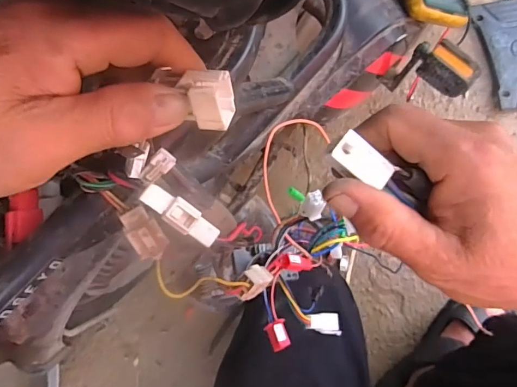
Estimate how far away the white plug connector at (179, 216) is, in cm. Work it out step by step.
Edge pixels: (144, 189), (215, 240)
Actual size ≈ 4.3 cm
Apparent size = sqrt((215 - 144)^2 + (240 - 189)^2) = 87 px
Focal length ≈ 420 px
Depth = focal length * actual size / apparent size = 420 * 4.3 / 87 = 20.8 cm
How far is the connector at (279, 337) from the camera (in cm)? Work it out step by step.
Edge pixels: (272, 321), (284, 350)
Actual size ≈ 2.4 cm
Apparent size = sqrt((284 - 272)^2 + (350 - 321)^2) = 31 px
Depth = focal length * actual size / apparent size = 420 * 2.4 / 31 = 32.5 cm
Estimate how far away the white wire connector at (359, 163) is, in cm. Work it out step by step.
Edge pixels: (337, 142), (386, 185)
Actual size ≈ 3.1 cm
Apparent size = sqrt((386 - 337)^2 + (185 - 142)^2) = 65 px
Depth = focal length * actual size / apparent size = 420 * 3.1 / 65 = 20.0 cm
